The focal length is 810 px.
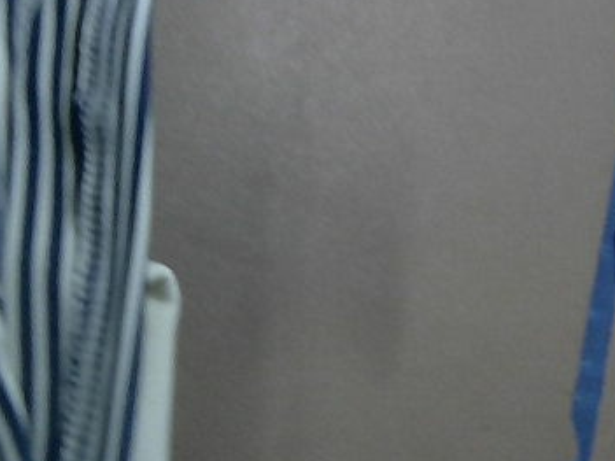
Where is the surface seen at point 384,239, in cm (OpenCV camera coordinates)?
(2.3, 0.3, 24.0)

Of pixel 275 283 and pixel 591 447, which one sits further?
pixel 591 447

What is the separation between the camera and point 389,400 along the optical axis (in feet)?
0.770

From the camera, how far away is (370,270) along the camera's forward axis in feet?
0.778

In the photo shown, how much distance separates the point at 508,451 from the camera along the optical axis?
24.6 centimetres

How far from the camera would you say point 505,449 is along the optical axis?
0.804ft

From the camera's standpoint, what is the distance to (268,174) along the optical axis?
23.0 cm

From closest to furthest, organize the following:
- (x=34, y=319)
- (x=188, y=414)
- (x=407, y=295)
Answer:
(x=34, y=319), (x=188, y=414), (x=407, y=295)

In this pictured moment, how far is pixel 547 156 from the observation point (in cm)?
26.3

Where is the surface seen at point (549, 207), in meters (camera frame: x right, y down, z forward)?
(0.078, -0.007, 0.261)

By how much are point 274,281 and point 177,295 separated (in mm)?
29

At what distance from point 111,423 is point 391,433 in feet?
0.264

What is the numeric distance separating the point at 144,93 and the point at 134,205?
29 mm

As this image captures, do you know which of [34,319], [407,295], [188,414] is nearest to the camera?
[34,319]

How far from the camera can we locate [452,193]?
24.9 centimetres

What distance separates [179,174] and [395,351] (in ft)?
0.262

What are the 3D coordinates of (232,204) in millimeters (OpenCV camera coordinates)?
(-21, -7, 225)

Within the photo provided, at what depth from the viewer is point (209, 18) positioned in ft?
0.750

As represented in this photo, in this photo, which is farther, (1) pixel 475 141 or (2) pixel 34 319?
(1) pixel 475 141

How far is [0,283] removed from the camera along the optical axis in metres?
0.194

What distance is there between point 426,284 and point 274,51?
8.3 cm

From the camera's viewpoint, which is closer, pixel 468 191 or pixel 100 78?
pixel 100 78

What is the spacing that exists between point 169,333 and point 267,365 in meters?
0.032
